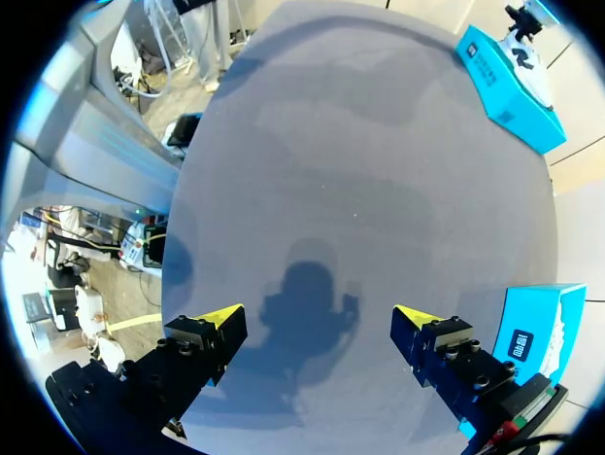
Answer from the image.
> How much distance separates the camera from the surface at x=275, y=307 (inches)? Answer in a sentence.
The depth is 10.6 inches.
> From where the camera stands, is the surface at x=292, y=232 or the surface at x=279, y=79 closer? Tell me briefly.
The surface at x=292, y=232, by the look of it.
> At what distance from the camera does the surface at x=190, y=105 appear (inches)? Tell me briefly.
50.7 inches.
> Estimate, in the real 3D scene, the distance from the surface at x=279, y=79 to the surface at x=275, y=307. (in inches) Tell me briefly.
Around 16.3 inches.
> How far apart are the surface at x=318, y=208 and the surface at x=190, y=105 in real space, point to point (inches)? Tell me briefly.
Roughly 67.0 inches.
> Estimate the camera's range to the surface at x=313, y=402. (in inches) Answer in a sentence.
The depth is 9.4 inches.
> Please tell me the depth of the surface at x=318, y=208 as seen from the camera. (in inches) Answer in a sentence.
I'd estimate 11.2 inches.
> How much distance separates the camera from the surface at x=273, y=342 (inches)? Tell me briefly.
About 10.3 inches from the camera.
